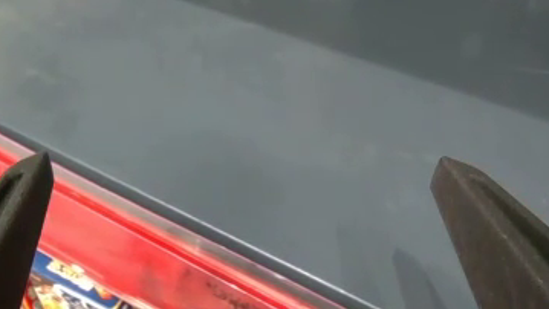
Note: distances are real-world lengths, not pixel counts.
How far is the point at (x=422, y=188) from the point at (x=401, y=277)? I'd say 4.0 cm.
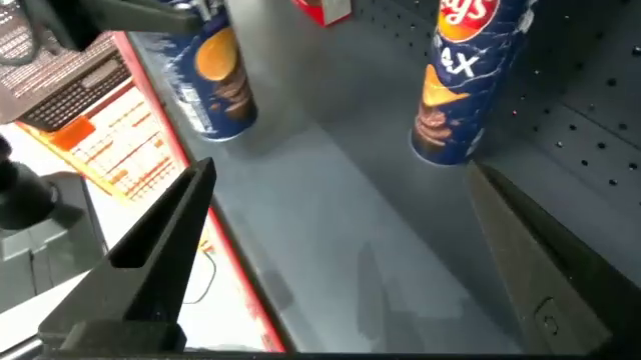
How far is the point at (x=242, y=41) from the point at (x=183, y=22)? I'd say 27.7 cm.
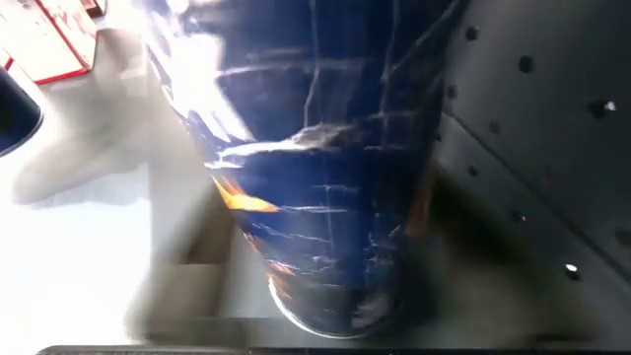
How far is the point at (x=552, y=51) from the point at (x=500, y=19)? I'd say 2.1 cm.
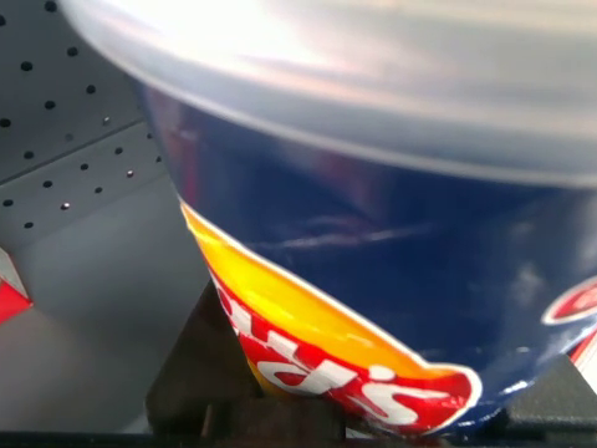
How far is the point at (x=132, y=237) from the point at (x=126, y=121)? I'd say 7.4 cm.
